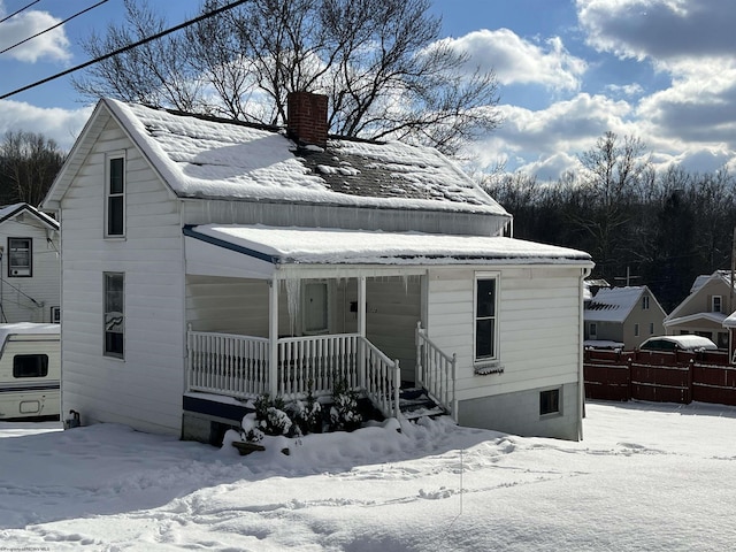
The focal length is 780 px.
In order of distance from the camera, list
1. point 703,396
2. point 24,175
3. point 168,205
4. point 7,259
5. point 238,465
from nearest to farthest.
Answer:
point 238,465
point 168,205
point 703,396
point 7,259
point 24,175

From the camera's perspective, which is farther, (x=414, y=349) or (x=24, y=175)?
(x=24, y=175)

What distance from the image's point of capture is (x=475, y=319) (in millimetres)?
14305

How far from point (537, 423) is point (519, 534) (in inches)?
389

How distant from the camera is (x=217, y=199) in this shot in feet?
42.6

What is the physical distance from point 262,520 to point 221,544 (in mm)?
660

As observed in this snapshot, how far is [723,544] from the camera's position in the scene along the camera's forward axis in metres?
5.63

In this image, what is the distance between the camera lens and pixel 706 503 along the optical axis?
6.58 metres

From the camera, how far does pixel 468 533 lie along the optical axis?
21.0ft

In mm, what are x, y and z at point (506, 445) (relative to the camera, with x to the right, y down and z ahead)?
(2051, 2510, 11594)

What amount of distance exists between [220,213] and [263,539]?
23.3ft

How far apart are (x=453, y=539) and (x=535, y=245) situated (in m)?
10.8

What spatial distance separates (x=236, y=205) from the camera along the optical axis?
13.4m

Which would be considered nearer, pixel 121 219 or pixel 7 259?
pixel 121 219

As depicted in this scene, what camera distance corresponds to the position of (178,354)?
12758 mm

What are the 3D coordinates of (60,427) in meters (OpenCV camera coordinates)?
(-6.59, 3.24, 16.78)

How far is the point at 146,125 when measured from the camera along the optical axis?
14203 millimetres

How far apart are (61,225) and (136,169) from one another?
9.88ft

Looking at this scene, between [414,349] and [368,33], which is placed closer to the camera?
[414,349]

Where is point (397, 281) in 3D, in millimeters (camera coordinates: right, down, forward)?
(552, 97, 14758)

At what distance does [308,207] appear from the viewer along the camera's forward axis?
567 inches

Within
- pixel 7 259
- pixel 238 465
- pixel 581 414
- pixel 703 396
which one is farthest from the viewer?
pixel 7 259

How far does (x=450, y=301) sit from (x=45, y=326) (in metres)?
11.2
